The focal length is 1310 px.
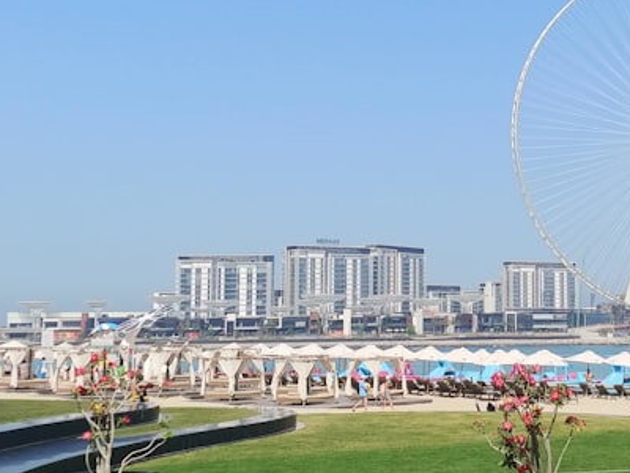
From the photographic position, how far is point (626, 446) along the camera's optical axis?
1207 inches

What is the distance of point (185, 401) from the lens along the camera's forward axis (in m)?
49.2

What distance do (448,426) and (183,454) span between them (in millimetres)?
11446

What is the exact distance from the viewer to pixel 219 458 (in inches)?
1066

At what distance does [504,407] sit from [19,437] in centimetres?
1682

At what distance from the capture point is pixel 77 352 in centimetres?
5903

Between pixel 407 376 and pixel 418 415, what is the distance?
17328 mm

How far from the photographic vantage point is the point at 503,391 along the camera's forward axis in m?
11.3

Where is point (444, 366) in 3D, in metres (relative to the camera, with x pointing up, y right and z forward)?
(-7.43, 7.44, 74.74)

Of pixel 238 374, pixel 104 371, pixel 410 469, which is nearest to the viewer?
pixel 104 371

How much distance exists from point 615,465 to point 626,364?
43.0 metres

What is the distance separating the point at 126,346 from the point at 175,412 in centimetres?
2652

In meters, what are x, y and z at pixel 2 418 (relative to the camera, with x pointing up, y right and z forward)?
(-4.47, -7.61, 33.86)

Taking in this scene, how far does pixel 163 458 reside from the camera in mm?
26814

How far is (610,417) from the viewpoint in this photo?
4265cm

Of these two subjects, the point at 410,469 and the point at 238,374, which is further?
the point at 238,374

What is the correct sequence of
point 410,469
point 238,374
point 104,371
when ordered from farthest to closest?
point 238,374
point 410,469
point 104,371

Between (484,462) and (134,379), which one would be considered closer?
(134,379)

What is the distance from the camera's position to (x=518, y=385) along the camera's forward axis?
11.2 m

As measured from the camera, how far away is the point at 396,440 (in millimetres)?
32511

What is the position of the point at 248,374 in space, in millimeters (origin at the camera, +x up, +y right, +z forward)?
(-5912, -2783, 57441)

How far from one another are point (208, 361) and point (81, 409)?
73.8ft
